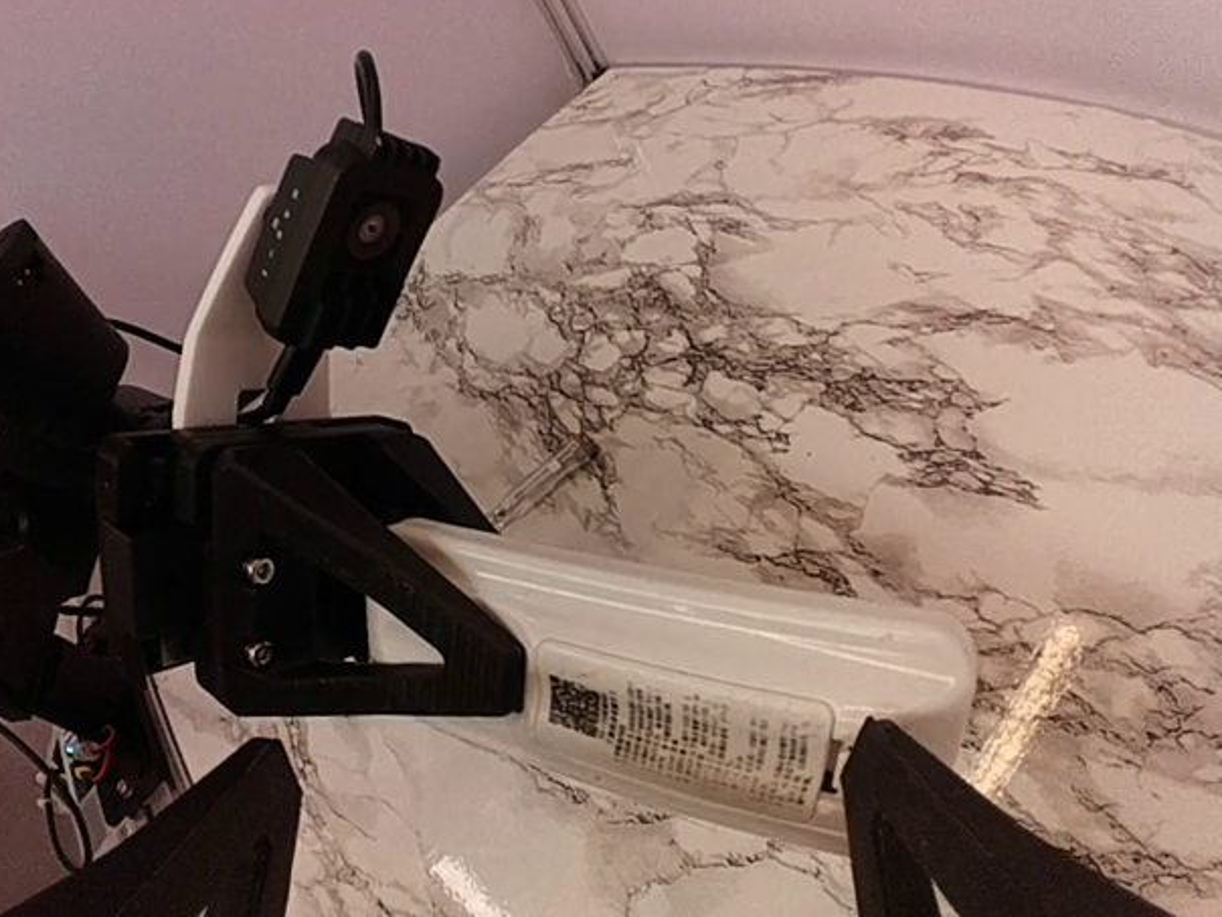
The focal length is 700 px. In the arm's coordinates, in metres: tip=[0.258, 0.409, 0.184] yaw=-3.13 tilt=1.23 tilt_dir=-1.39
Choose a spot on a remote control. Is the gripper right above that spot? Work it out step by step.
Remote control: at (737, 685)
Going straight down, the gripper lands at: (649, 809)
Offset right in the image ≈ 0.022 m
Offset up in the image ≈ 0.015 m
Image right, in the arm's axes = (cos(yaw), sin(yaw)) = (cos(-3.13), sin(-3.13)) = (-1.000, -0.012)
Image up, in the arm's axes = (-sin(yaw), cos(yaw)) = (0.012, -1.000)
Move = offset right · image right + offset up · image up = 0.022 · (-1.000, -0.012) + 0.015 · (0.012, -1.000) = (-0.022, -0.015) m
Goal = tip + move = (0.258, 0.409) + (-0.022, -0.015) = (0.236, 0.394) m
Length of the move = √((-0.022)² + (-0.015)²) = 0.027 m
Lined up (within 0.02 m)? 0.027 ≥ 0.02, so no
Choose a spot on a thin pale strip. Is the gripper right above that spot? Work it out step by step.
Thin pale strip: at (541, 478)
Going straight down, the gripper lands at: (649, 809)
Offset right in the image ≈ -0.094 m
Offset up in the image ≈ 0.206 m
Image right, in the arm's axes = (cos(yaw), sin(yaw)) = (cos(-3.13), sin(-3.13)) = (-1.000, -0.012)
Image up, in the arm's axes = (-sin(yaw), cos(yaw)) = (0.012, -1.000)
Move = offset right · image right + offset up · image up = -0.094 · (-1.000, -0.012) + 0.206 · (0.012, -1.000) = (0.096, -0.205) m
Goal = tip + move = (0.258, 0.409) + (0.096, -0.205) = (0.354, 0.204) m
Length of the move = √(0.096² + (-0.205)²) = 0.226 m
Lined up (within 0.02 m)? 0.226 ≥ 0.02, so no
